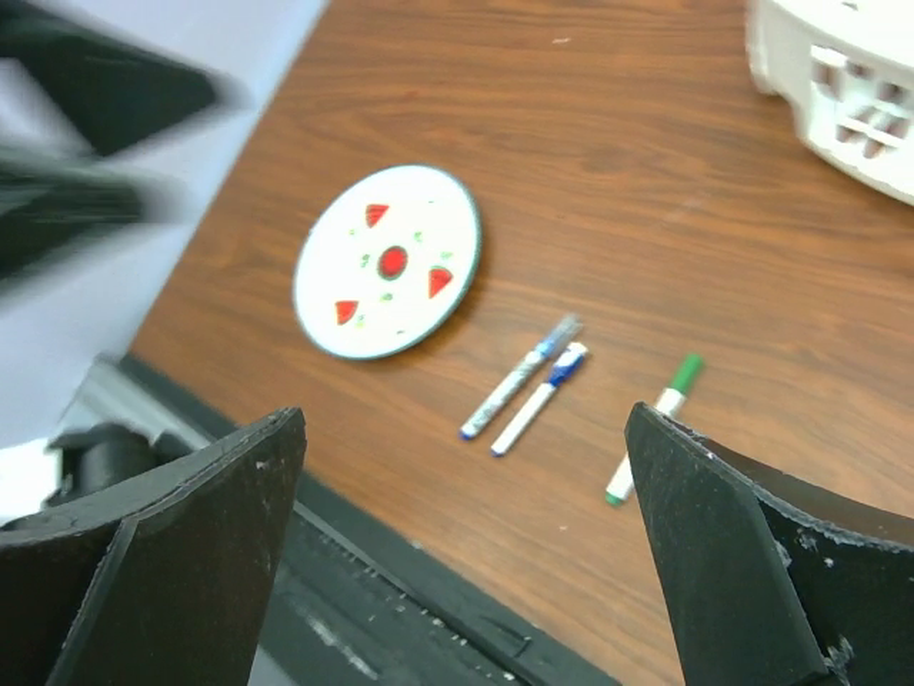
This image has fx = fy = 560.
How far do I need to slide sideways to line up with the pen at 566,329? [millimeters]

right: 81 millimeters

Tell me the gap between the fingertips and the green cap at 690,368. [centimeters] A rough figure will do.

roughly 30 centimeters

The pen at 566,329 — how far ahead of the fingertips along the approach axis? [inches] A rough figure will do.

roughly 9 inches

